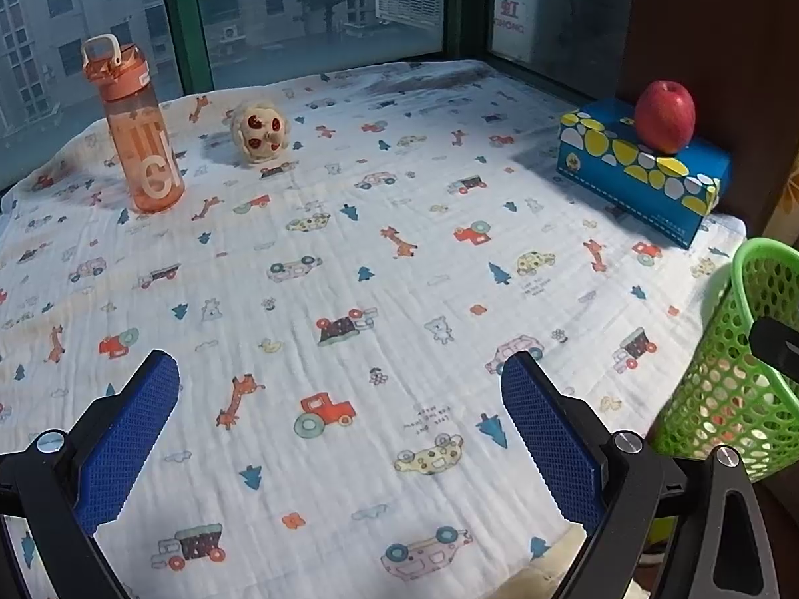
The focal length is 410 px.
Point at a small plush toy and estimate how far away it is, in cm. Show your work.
Pixel: (258, 124)
Edge pixels: (236, 145), (282, 114)
Size in the image = √((282 − 236)² + (145 − 114)²) = 55 px
Real size ≈ 7.7 cm
Depth = focal length × real size ÷ size in the image = 410 × 7.7 ÷ 55 = 57.4 cm
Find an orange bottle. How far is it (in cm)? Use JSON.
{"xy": [117, 70], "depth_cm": 37.5}
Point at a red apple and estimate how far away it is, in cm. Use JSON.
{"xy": [664, 115], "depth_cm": 33.4}
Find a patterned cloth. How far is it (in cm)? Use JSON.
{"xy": [339, 484], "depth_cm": 23.8}
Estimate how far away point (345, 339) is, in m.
0.334
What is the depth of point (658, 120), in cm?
34.1
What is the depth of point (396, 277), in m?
0.385
